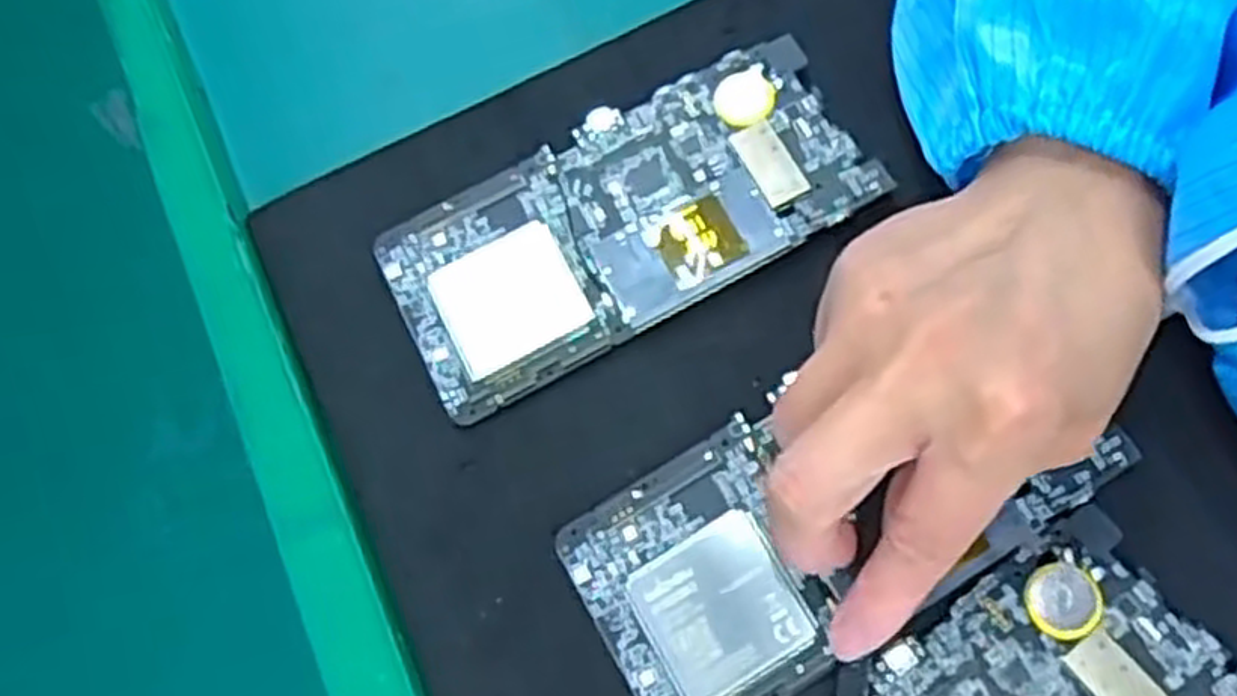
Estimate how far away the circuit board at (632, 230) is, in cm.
33.8
